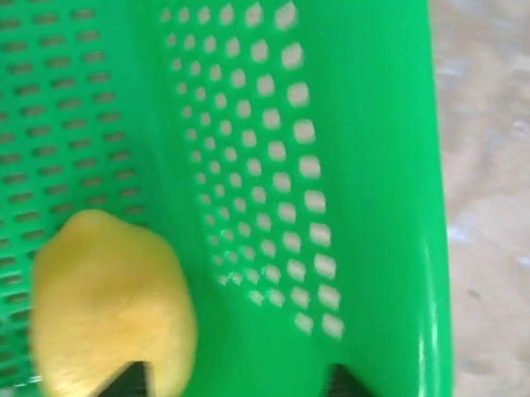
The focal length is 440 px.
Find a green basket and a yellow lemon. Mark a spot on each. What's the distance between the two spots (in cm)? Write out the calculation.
Green basket: pixel (248, 116), depth ≈ 11.3 cm
Yellow lemon: pixel (112, 307), depth ≈ 12.5 cm
Difference in the image plane ≈ 6.4 cm
Depth difference = 12.5 − 11.3 = 1.2 cm
Distance = √(difference in the image plane² + depth difference²) = √(6.4² + 1.2²) = 6.5 cm
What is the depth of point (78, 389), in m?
0.125
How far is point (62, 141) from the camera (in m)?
0.149
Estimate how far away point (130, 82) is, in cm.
15.1
